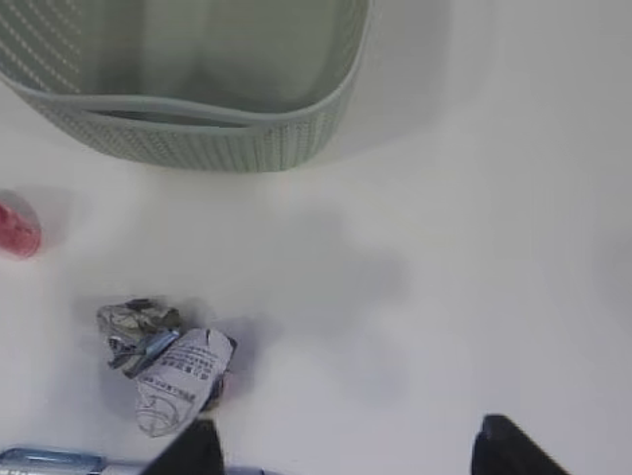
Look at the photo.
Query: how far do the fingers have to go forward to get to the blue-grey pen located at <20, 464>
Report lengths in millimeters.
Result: Roughly 143 mm ahead of the tips.
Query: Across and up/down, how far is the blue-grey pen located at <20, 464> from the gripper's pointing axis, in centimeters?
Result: The gripper should go 14.2 cm to the left and 11.7 cm down.
